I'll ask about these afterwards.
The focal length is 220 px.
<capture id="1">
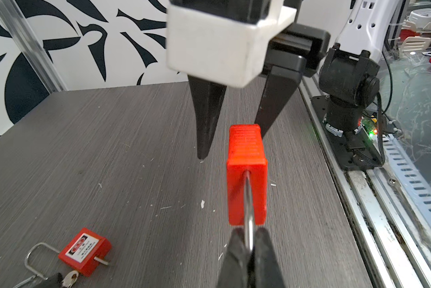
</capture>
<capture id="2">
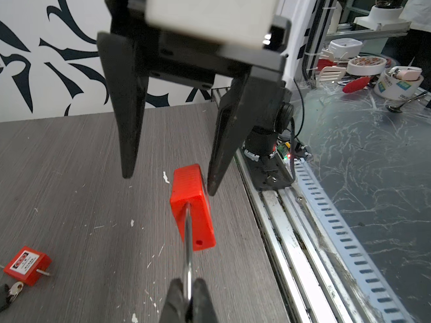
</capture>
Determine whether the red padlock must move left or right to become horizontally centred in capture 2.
Right.

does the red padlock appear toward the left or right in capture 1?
Left.

